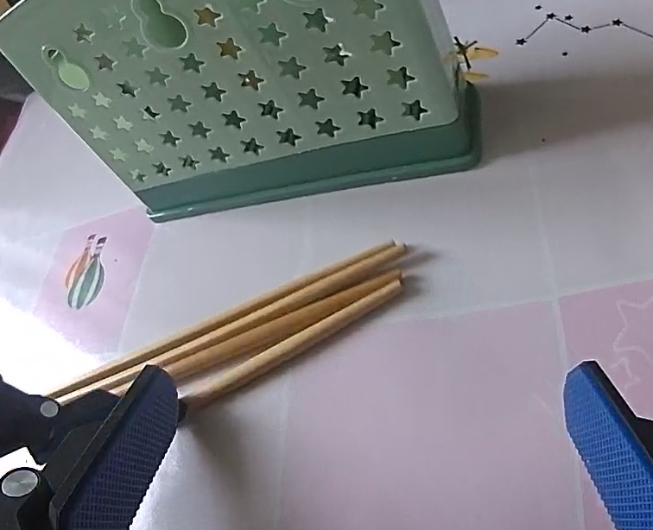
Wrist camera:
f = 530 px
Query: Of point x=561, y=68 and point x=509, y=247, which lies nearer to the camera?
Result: Point x=509, y=247.
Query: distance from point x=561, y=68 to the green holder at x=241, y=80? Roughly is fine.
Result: Approximately 6 inches.
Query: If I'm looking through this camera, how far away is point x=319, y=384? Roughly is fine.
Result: Approximately 7 inches.
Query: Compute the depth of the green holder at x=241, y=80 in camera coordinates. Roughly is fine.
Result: Approximately 8 inches.
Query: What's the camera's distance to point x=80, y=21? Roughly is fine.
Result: Approximately 7 inches.
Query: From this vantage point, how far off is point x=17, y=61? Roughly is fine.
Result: Approximately 8 inches.
